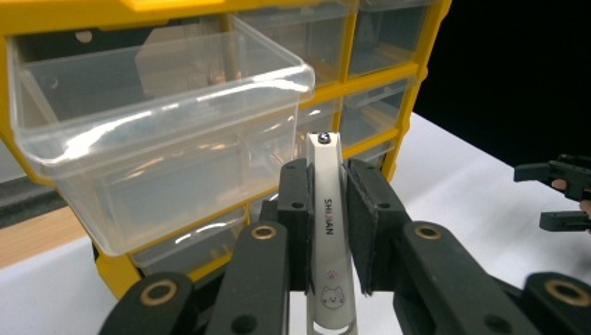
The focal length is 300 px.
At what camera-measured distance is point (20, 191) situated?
1.279 meters

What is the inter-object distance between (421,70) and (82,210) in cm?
37.3

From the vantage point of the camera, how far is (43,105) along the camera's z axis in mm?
144

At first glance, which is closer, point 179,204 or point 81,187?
point 81,187

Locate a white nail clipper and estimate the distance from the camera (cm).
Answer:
[326,229], 8.7 cm

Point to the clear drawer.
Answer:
[160, 133]

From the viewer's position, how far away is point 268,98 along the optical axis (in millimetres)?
140

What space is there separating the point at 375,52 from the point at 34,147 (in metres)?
0.307

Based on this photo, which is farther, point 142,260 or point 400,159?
point 400,159

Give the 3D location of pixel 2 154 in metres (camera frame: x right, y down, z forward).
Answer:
(-1.167, -0.054, 1.195)

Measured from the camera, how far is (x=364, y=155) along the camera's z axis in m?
0.411

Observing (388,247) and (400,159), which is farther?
(400,159)

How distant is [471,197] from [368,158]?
221 millimetres

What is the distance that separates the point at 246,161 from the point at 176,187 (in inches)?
1.58

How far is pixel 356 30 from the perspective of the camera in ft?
0.946

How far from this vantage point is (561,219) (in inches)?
13.10

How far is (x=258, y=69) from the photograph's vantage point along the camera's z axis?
0.614ft

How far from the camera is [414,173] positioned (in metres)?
0.543

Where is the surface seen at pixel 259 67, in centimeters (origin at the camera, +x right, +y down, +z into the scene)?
(-2.2, -6.1, 18.5)
